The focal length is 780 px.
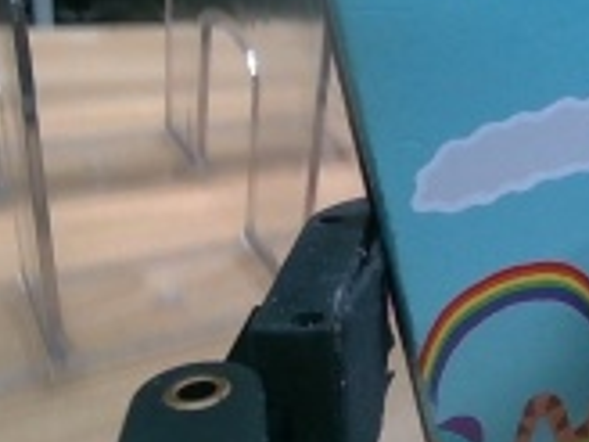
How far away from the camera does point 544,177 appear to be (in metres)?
0.081

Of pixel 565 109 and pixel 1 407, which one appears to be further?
pixel 1 407

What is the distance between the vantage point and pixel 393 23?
73mm

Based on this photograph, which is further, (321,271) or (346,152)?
(346,152)

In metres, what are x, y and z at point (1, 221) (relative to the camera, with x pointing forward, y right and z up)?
(0.323, -0.107, 0.000)

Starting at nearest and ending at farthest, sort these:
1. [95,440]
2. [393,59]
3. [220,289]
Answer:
[393,59]
[95,440]
[220,289]

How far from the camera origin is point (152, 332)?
276 millimetres

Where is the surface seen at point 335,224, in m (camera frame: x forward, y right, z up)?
(0.093, 0.005, 0.000)

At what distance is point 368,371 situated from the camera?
84 mm

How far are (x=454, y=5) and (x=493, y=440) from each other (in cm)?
5.1

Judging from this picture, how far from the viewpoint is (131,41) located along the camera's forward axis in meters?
0.479

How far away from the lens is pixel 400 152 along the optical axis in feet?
0.255

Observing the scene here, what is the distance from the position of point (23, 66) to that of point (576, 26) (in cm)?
15.9

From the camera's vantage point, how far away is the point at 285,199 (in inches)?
11.00

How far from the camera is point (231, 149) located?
0.383m

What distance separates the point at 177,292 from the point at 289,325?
0.740ft

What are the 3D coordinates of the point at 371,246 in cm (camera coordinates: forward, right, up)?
(8.8, 0.9, -0.3)

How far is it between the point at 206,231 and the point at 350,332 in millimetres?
254

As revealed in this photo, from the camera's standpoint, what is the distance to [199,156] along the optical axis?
36.9 cm

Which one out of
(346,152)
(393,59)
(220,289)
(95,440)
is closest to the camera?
(393,59)

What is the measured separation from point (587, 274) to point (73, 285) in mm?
234

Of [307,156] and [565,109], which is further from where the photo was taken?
[307,156]

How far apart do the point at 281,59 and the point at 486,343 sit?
19.0cm
